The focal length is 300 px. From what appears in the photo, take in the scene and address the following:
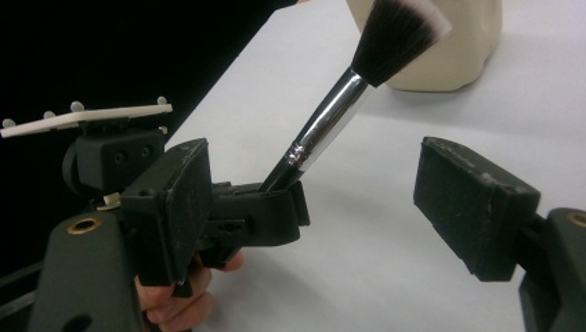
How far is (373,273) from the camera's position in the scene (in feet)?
0.633

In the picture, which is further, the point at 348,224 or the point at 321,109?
the point at 348,224

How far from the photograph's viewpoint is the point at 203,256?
0.172 metres

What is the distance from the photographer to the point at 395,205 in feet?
0.694

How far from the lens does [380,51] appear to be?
0.336 ft

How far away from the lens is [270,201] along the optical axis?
0.422 feet

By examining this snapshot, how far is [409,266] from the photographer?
0.184 metres

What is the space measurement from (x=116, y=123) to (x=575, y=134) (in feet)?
0.895

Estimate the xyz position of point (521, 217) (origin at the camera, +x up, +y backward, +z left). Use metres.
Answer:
(-0.012, -0.070, -0.054)

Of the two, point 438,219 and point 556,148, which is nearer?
point 438,219

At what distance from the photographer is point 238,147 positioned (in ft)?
1.200

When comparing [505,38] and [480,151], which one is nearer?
[480,151]

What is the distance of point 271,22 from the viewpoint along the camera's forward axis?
55.6cm

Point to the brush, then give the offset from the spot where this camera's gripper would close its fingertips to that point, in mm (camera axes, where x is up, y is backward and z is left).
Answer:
(346, 104), offset (30, -3, -12)

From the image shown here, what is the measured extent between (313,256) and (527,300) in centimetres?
16.5

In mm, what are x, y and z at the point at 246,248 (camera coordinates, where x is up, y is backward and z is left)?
(-73, -264, 40)

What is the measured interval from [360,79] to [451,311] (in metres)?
0.134

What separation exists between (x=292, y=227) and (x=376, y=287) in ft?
0.294
